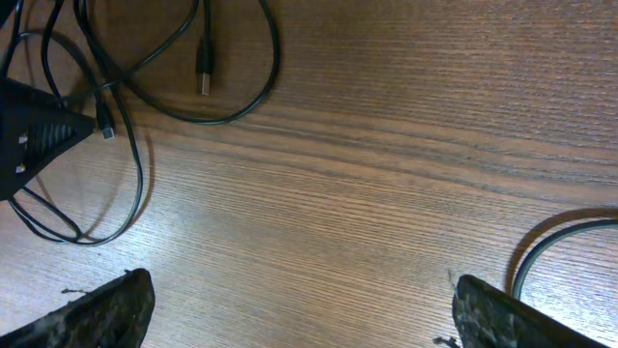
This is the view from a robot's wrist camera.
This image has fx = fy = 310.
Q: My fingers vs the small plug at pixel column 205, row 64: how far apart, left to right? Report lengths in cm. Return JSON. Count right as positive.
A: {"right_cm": -6.6}
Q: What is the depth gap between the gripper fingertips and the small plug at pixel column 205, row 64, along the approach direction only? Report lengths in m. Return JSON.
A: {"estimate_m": 0.139}
